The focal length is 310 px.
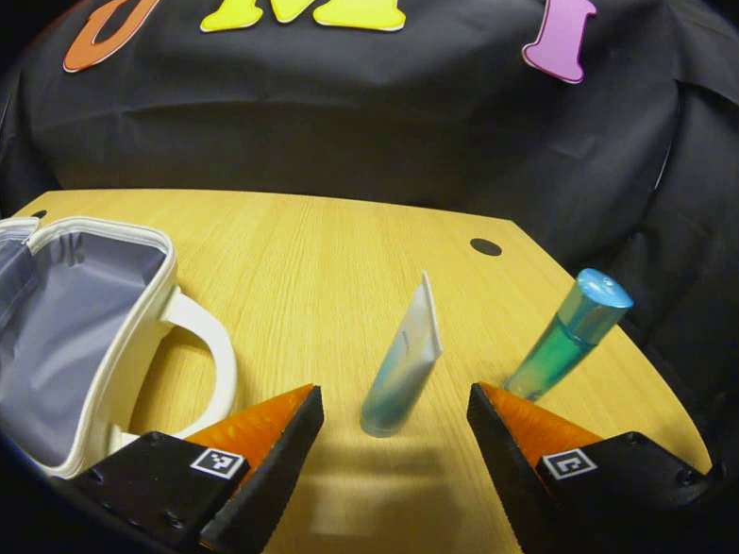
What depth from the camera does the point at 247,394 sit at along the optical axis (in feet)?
0.597

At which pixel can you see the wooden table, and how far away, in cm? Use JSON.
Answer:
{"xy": [330, 251], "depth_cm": 35.1}

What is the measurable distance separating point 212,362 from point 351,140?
1.301 feet

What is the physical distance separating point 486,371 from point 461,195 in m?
0.386

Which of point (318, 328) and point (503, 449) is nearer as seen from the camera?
point (503, 449)

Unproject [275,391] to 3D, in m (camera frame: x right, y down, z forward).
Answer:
(-0.068, 0.091, 0.190)

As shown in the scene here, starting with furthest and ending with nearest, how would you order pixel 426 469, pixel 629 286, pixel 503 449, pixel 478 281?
pixel 629 286, pixel 478 281, pixel 426 469, pixel 503 449

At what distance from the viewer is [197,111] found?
0.348 metres

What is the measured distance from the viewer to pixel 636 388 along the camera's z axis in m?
0.211

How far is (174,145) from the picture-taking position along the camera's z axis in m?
0.379

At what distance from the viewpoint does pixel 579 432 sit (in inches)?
3.11

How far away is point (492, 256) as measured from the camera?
0.405 meters

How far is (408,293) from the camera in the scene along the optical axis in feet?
1.009

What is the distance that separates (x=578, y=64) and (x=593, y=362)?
22.87 inches

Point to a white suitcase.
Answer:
[49,337]

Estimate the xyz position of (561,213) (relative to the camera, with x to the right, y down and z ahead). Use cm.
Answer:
(40.9, -15.3, 53.3)

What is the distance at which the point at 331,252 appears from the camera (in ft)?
1.146

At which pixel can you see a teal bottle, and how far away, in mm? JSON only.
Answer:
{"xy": [570, 332], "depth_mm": 136}

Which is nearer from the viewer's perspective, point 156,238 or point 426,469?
point 426,469

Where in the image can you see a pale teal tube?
(402, 370)

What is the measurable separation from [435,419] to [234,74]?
54.0cm
